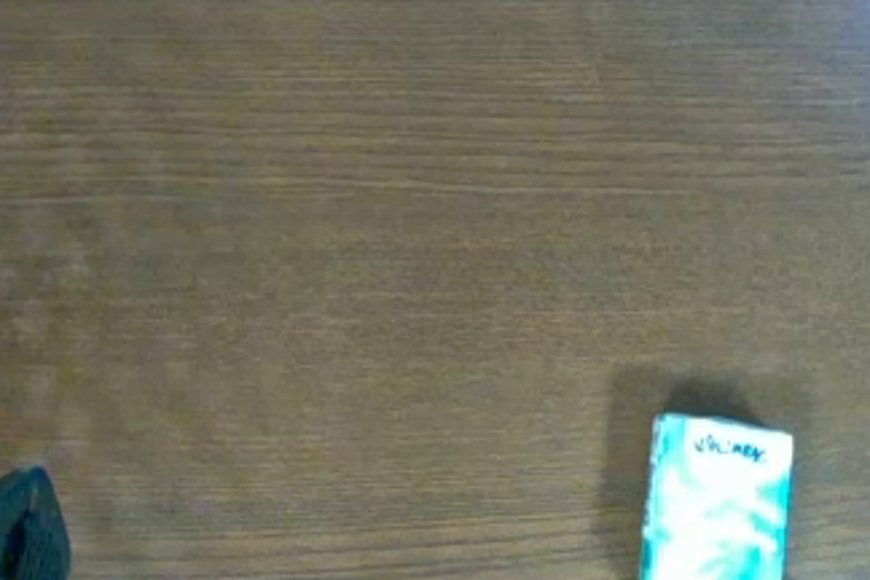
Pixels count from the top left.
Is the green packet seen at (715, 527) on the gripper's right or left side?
From what I can see, right.
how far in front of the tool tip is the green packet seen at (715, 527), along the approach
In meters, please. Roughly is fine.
Close to 0.18 m.
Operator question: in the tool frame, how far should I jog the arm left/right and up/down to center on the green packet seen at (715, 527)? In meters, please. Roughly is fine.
It's 0.08 m to the right and 0.19 m down in the gripper's frame.
